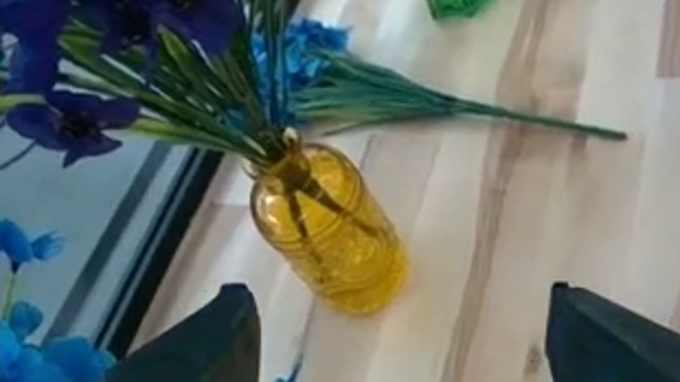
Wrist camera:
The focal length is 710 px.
To switch this shot from landscape to portrait, suppose you rotate it a quarter turn to the right, clockwise. Would the purple flower seen at [64, 126] then sit above or below the yellow vase seen at [319, 216]?
1: below
2: above

2

If a function returns true when its first argument is nearer the camera, does `check(the purple flower seen at [64, 126], the yellow vase seen at [319, 216])` return true?
1: no
2: yes

2

If this photo were printed on thin paper and held up to a light, would the yellow vase seen at [319, 216] look to the left or right of the purple flower seen at [64, 126] when seen from the front?
1: left
2: right

2

Once the picture is rotated 180 degrees, which would have the smaller top-origin y pixel value, the purple flower seen at [64, 126] or the yellow vase seen at [319, 216]?
1: the yellow vase
2: the purple flower

1

If this scene were split into depth-ordered layers for compositing, would the layer for the yellow vase seen at [319, 216] sit below the layer for the purple flower seen at [64, 126]?
1: yes
2: no

1

